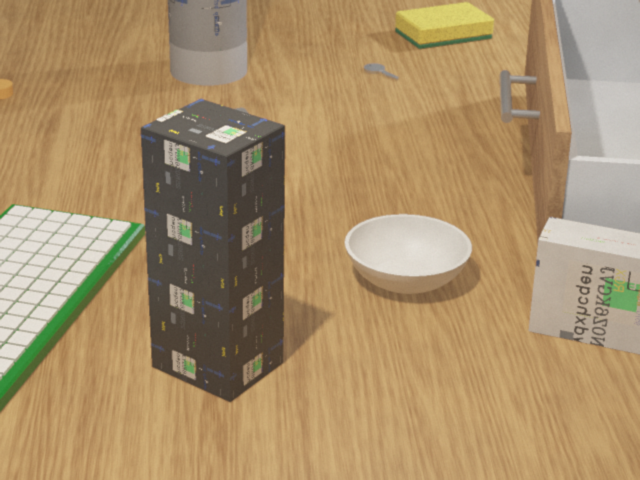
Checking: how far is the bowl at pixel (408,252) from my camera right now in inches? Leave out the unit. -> 47.0
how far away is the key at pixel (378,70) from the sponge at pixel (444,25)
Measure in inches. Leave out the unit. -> 4.9
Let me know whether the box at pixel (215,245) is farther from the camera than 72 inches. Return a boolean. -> False
